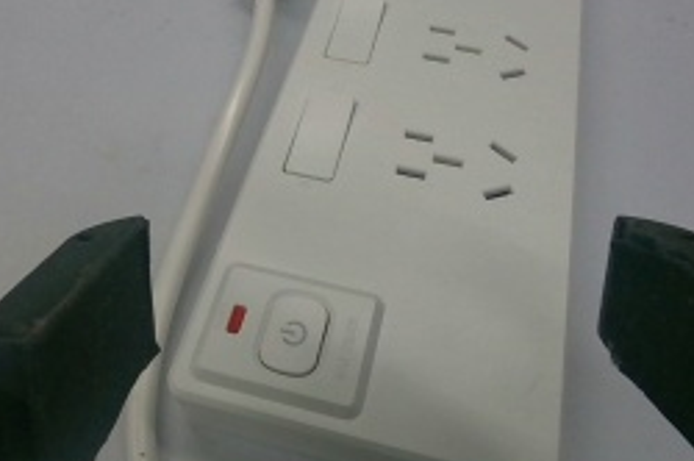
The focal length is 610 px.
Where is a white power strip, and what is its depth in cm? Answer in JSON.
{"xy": [367, 351], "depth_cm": 13.4}
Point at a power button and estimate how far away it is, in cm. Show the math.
Location: (298, 317)
Edges: (283, 373), (304, 296)
Size in the image = √((304 - 283)² + (373 - 296)²) = 80 px
Actual size ≈ 1.8 cm
Distance from the camera = focal length × actual size / size in the image = 610 × 1.8 / 80 = 13.7 cm
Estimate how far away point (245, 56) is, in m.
0.192
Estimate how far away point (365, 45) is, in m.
0.186
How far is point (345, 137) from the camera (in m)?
0.167
